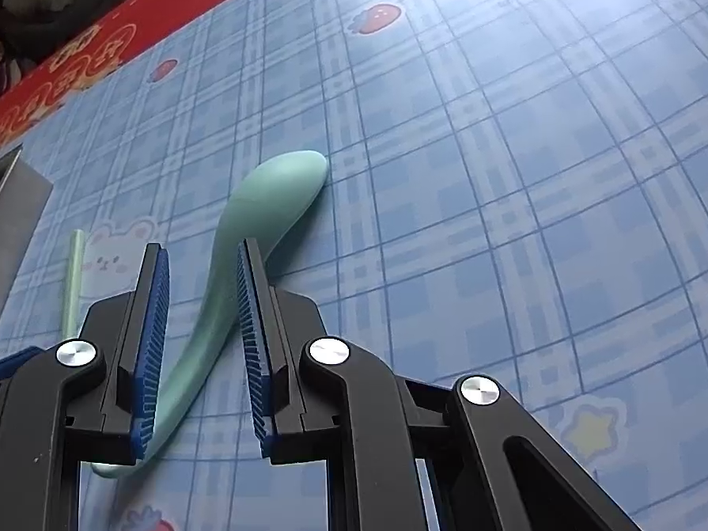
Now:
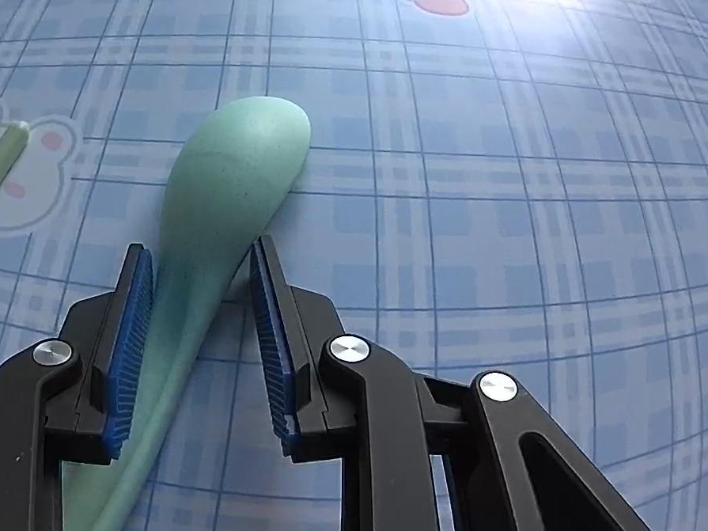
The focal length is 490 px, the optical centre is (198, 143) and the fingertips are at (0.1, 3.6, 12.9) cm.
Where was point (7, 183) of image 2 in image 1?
[116, 266]
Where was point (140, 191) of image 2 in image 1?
[192, 241]
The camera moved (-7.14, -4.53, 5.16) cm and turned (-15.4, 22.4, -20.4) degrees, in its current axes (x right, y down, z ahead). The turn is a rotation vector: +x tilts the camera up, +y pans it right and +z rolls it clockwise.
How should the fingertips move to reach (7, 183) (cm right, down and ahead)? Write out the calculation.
In image 1: (116, 266)
Lens distortion: small
Without the rotation = (116, 266) rotated by (15.4, -22.4, 20.4) degrees = (-120, 63)
Parallax in x = -120 − 7 = -127 px
Pixels from centre = -120 − 198 = -318 px
Depth = (focal length × move right − pixels from centre × move ahead) ÷ parallax = (490 × (-7.14) − (-318) × 5.16) ÷ (-127) = (-3498.6 − (-1640.88)) ÷ (-127) = -1857.72 ÷ (-127) = 14.6 cm
Right of the camera ≈ -6.0 cm
Down from the camera ≈ 1.2 cm
From the fingertips = (right, down, depth) − fingertips = (-6.0, 1.2, 14.6) − (0.1, 3.6, 12.9) = (-6.1, -2.4, 1.7) cm
Between the fingers? no
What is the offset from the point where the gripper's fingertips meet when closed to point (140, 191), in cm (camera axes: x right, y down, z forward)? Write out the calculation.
In image 1: (192, 241)
Lens distortion: small
Without the rotation = (192, 241) rotated by (15.4, -22.4, 20.4) degrees = (-20, 67)
Parallax in x = -20 − 140 = -160 px
Pixels from centre = -20 − 198 = -218 px
Depth = (focal length × move right − pixels from centre × move ahead) ÷ parallax = (490 × (-7.14) − (-218) × 5.16) ÷ (-160) = (-3498.6 − (-1124.88)) ÷ (-160) = -2373.72 ÷ (-160) = 14.8 cm
Right of the camera = (x − centre x) × depth ÷ focal length = (140 − 198) × 14.8 ÷ 490 = -1.8 cm
Down from the camera = (y − centre y) × depth ÷ focal length = (191 − 143) × 14.8 ÷ 490 = 1.4 cm
From the fingertips = (right, down, depth) − fingertips = (-1.8, 1.4, 14.8) − (0.1, 3.6, 12.9) = (-1.9, -2.2, 1.9) cm
Between the fingers? no
